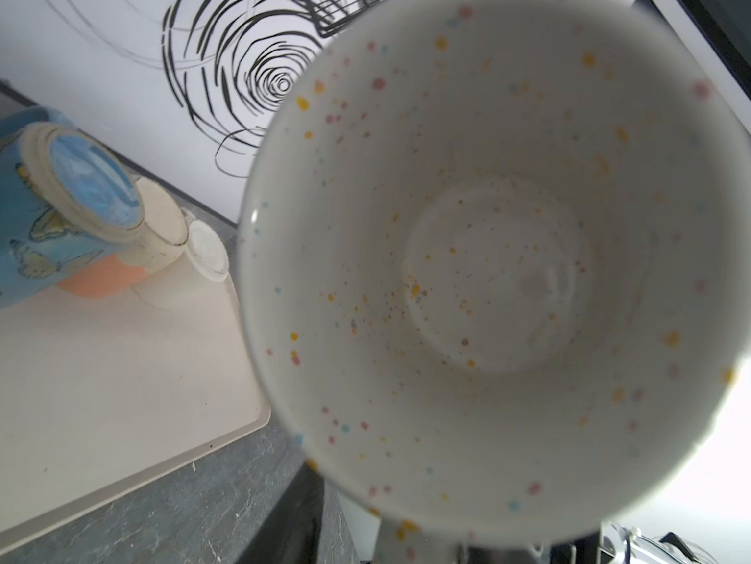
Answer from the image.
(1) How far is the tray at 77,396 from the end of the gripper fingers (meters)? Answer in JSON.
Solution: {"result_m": 0.31}
